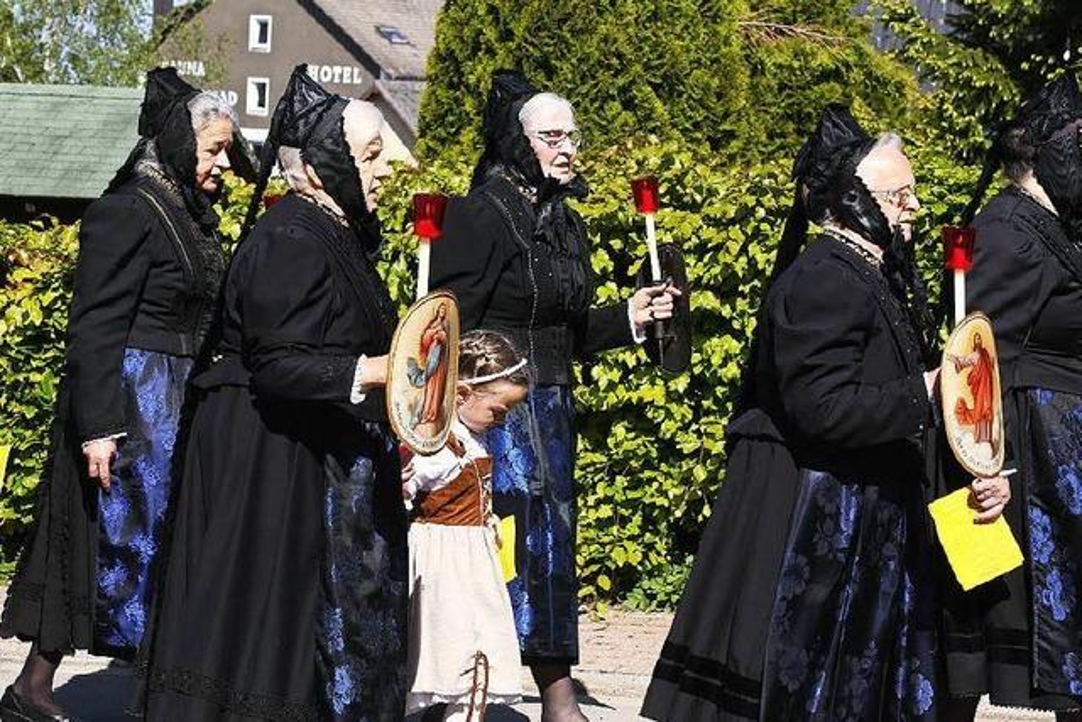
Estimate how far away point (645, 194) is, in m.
10.739
